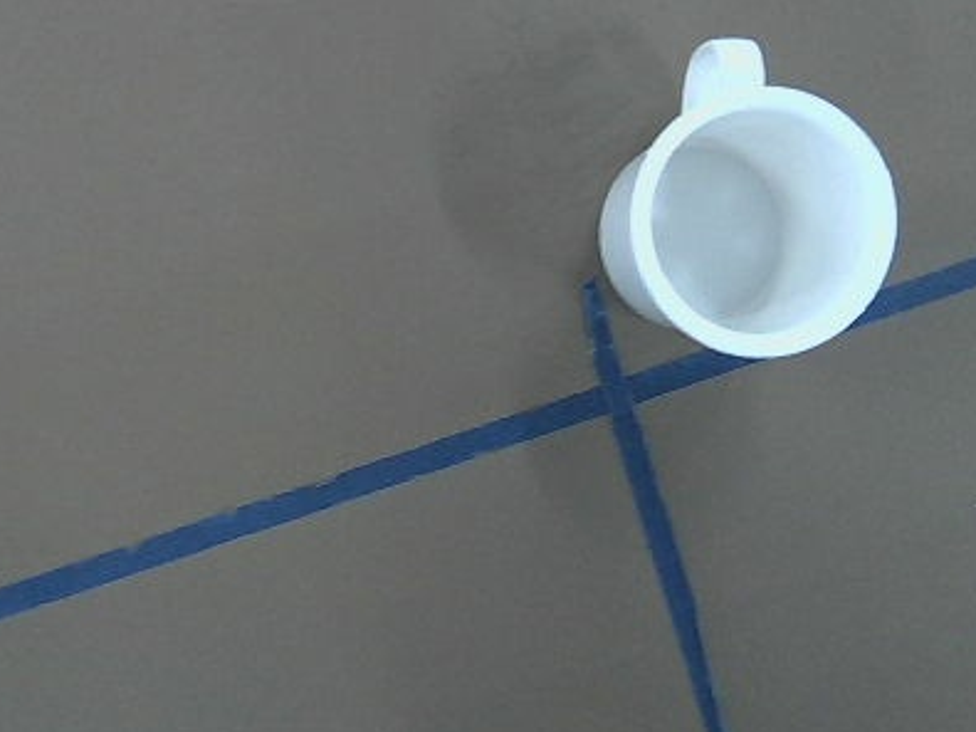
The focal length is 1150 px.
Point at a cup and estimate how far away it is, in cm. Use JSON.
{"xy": [749, 226], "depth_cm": 39.8}
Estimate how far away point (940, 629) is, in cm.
40.4
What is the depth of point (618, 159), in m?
0.410
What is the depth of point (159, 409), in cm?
39.2
